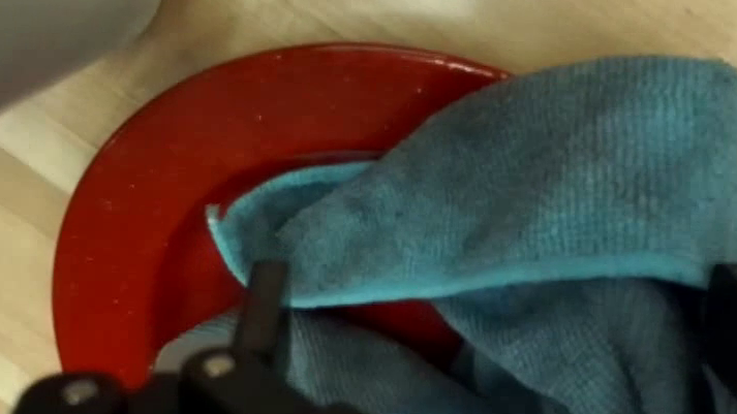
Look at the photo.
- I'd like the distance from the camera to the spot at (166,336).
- 29.8 centimetres
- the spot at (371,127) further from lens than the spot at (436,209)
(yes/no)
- Yes
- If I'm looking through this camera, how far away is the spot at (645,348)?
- 16.6 centimetres
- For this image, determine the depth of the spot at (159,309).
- 29.1 centimetres
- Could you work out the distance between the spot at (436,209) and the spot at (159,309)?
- 14.0 centimetres
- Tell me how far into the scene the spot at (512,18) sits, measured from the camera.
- 22.2 centimetres
